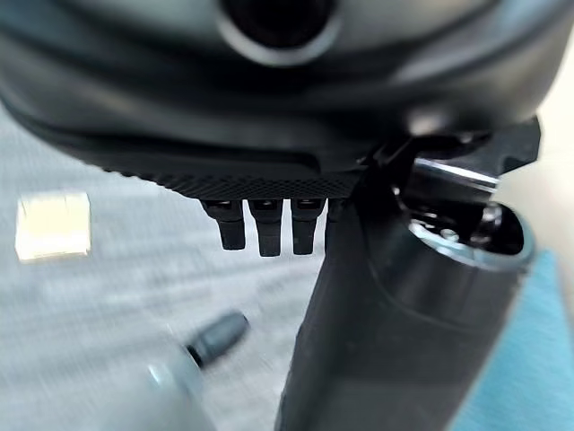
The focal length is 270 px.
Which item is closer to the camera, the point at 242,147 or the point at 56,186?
the point at 242,147

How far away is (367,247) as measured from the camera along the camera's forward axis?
6.3 centimetres

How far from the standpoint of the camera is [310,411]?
8.5 cm

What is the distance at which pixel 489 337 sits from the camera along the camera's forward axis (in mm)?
60

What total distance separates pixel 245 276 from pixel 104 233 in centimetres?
31.8

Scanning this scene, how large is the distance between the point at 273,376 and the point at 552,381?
0.489 meters

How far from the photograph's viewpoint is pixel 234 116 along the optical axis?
5.0 cm

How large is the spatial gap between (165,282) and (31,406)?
314 millimetres

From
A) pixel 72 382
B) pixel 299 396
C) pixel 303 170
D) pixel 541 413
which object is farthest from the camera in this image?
pixel 72 382

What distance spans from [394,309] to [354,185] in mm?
36

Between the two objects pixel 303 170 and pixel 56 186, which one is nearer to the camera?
pixel 303 170

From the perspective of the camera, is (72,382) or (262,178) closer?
(262,178)

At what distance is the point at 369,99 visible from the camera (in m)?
0.048

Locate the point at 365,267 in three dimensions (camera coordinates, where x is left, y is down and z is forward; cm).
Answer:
(-1.5, 1.0, 6.3)

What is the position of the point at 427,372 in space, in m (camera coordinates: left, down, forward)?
(-0.030, 0.034, 0.064)

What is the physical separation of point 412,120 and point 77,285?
0.711m

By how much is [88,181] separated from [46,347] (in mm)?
345

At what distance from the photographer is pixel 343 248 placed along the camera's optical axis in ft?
0.231

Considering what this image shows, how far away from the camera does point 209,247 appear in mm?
642

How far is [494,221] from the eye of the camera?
59 millimetres

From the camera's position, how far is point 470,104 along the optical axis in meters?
0.051

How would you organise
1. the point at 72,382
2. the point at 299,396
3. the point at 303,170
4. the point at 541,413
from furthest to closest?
1. the point at 72,382
2. the point at 541,413
3. the point at 299,396
4. the point at 303,170

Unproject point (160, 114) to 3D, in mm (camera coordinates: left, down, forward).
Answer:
(25, -20, 49)
